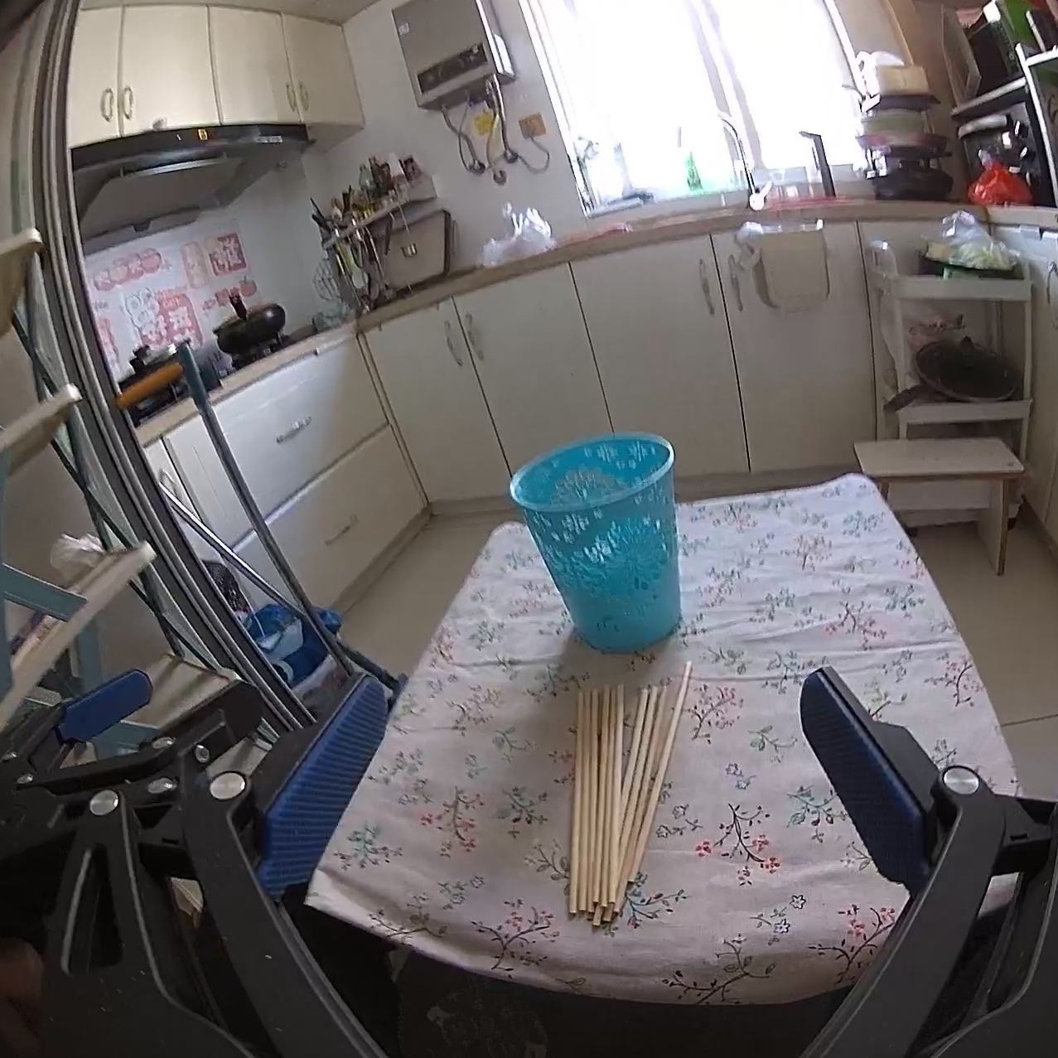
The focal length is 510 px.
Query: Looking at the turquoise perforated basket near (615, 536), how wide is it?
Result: ~111 millimeters
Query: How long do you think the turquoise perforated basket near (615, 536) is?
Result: ~193 millimeters
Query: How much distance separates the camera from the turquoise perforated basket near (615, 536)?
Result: ~379 millimeters
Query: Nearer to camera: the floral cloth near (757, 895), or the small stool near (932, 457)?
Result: the floral cloth
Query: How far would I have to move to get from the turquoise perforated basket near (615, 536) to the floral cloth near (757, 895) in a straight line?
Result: ~268 millimeters
